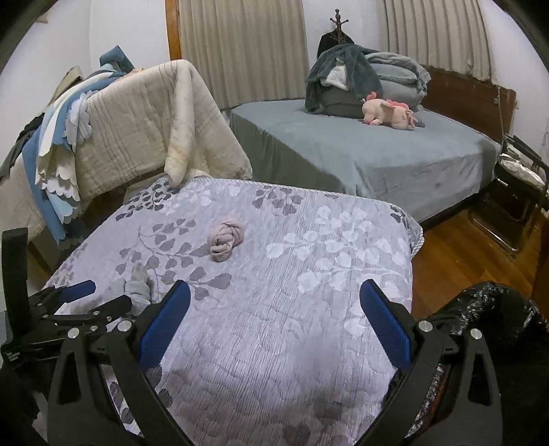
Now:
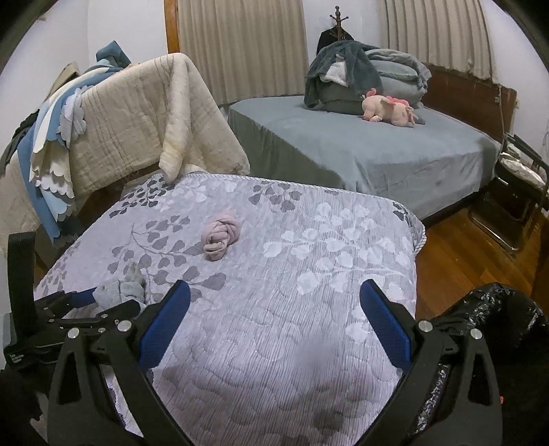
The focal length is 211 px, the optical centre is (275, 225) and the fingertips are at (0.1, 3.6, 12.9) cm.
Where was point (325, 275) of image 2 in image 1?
[325, 275]
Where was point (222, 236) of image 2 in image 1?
[227, 238]
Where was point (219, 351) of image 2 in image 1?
[226, 345]
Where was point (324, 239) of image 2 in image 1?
[324, 241]
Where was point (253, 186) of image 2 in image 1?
[256, 190]
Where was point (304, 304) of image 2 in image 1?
[305, 301]
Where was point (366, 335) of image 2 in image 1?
[363, 330]
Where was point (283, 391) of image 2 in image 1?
[285, 383]
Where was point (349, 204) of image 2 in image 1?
[348, 207]
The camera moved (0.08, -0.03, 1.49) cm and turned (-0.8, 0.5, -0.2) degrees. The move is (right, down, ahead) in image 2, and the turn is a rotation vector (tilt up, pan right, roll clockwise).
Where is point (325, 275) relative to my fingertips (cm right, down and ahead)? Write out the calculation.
Same point in image 1: (325, 275)
Lens distortion: small
Without the rotation = (325, 275) rotated by (0.8, -0.5, 0.2) degrees = (323, 272)
Shift in y = 272 - 275 = -3 px, too small to triangulate
Estimated depth: about 21.1 cm
Right of the camera: about 5.2 cm
Down from the camera: about 5.3 cm
From the fingertips = (right, down, depth) - fingertips = (5.2, 5.3, 21.1) - (0.1, 3.6, 12.9) = (5.1, 1.7, 8.2) cm
Between the fingers? no
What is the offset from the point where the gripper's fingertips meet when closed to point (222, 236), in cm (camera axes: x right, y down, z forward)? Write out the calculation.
Same point in image 1: (227, 238)
Lens distortion: small
Without the rotation = (227, 238) rotated by (0.8, -0.5, 0.2) degrees = (225, 235)
Shift in x = 225 - 222 = 3 px, too small to triangulate
Estimated depth: about 24.0 cm
Right of the camera: about -6.2 cm
Down from the camera: about 1.3 cm
From the fingertips = (right, down, depth) - fingertips = (-6.2, 1.3, 24.0) - (0.1, 3.6, 12.9) = (-6.3, -2.3, 11.1) cm
Between the fingers? no
